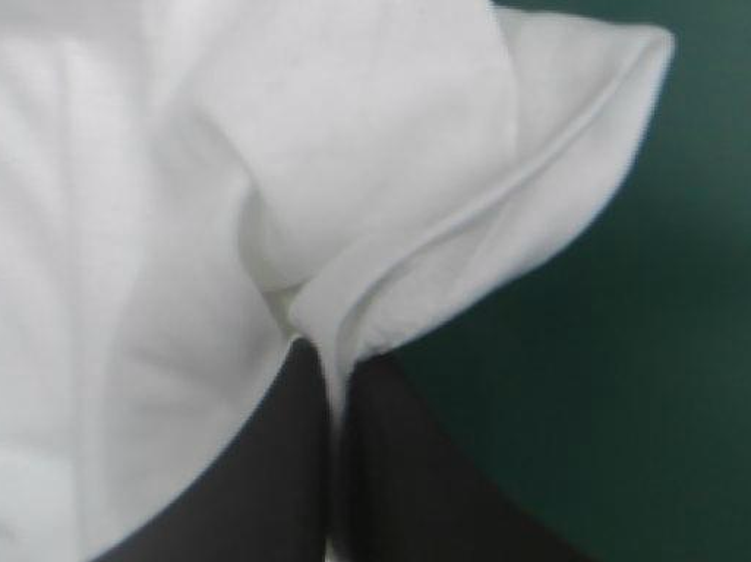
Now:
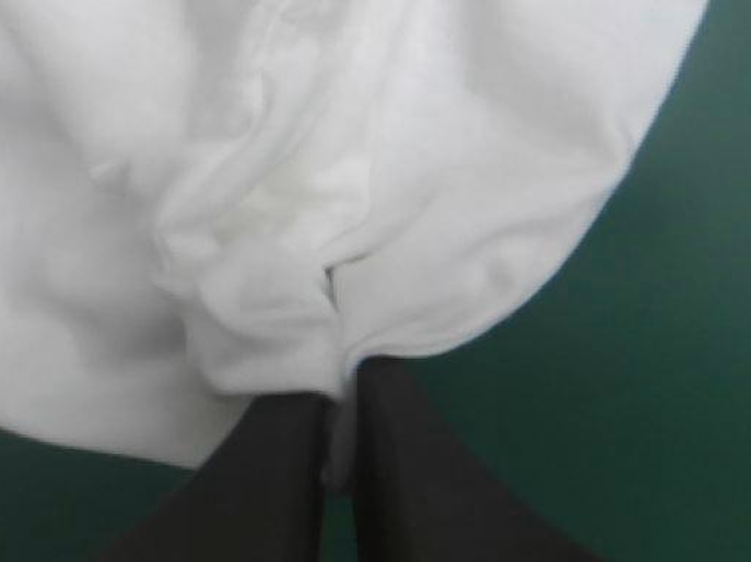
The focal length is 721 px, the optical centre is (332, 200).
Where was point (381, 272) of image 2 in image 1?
out of view
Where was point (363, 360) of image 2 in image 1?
on the gripper
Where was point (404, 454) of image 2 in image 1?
on the gripper
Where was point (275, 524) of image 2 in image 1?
on the gripper
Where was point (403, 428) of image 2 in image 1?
on the gripper
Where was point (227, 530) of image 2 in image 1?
on the gripper
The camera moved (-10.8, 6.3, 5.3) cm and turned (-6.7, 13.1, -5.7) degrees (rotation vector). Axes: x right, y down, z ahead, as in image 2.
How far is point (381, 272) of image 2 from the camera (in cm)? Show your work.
Same point in image 1: out of view, so can't triangulate
Depth ≈ 12.2 cm
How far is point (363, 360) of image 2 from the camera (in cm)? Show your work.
Same point in image 1: it moves with the camera, so can't triangulate
Depth ≈ 10.9 cm
